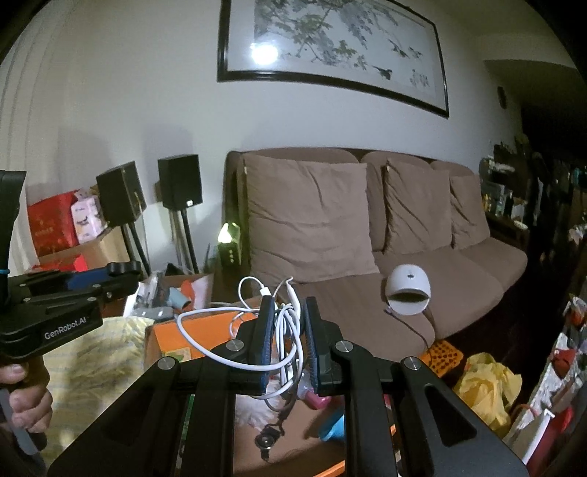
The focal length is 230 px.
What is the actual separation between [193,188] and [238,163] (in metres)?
0.221

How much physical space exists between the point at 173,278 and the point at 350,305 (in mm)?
653

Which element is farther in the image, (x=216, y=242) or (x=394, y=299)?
(x=216, y=242)

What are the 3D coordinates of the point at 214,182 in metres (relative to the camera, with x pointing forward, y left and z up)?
(1.052, 0.364, 0.304)

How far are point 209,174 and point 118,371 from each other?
3.133ft

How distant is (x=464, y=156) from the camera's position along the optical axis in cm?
146.6

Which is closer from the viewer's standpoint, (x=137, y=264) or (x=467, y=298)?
(x=137, y=264)

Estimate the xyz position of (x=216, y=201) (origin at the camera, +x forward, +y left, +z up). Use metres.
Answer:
(1.090, 0.361, 0.209)

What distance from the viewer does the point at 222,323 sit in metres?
0.363

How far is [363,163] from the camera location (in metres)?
1.039

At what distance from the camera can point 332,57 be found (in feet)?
3.064

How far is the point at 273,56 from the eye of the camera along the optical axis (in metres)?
0.864

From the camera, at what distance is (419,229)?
3.378 ft

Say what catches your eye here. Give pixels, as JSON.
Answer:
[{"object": "framed painting", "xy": [330, 48]}, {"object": "red box", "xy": [51, 229]}]

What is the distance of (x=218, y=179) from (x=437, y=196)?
118.8cm

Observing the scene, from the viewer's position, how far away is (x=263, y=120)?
1000 mm

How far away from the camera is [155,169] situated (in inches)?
36.73

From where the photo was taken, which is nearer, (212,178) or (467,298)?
(467,298)
